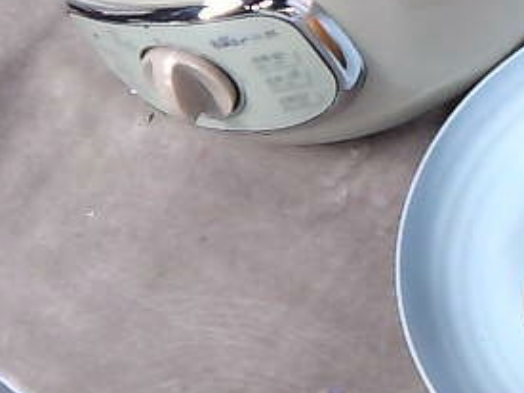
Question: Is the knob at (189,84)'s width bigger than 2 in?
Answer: No.

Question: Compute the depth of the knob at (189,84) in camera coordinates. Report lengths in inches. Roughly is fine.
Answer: 13 in.

